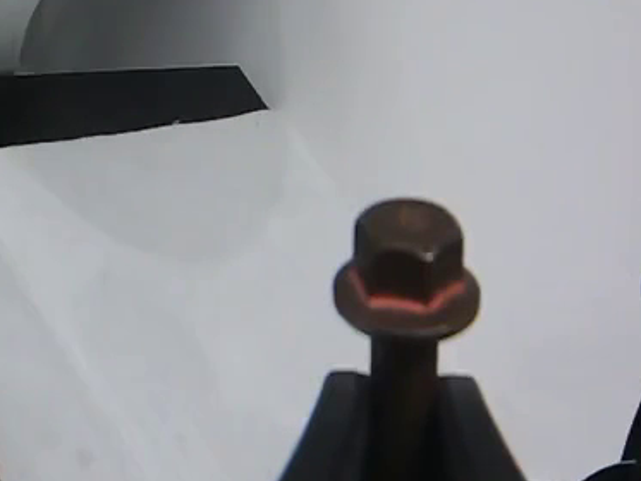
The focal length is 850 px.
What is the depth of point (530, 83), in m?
0.520
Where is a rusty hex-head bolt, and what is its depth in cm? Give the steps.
Position in the image: (404, 286)
Opposite edges: (403, 337), (412, 200)
Apparent size = sqrt((412 - 403)^2 + (337 - 200)^2) = 137 px
True size ≈ 1.7 cm
Depth = focal length * true size / apparent size = 850 * 1.7 / 137 = 10.5 cm
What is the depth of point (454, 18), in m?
0.544
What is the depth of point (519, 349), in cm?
54.2
